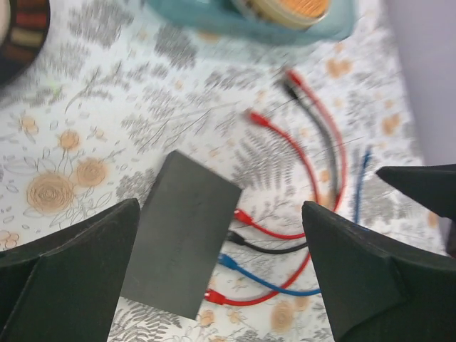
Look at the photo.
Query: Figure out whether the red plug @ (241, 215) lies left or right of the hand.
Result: right
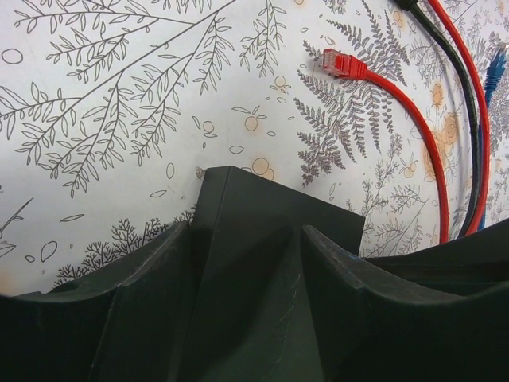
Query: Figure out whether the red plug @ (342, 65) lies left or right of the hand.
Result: right
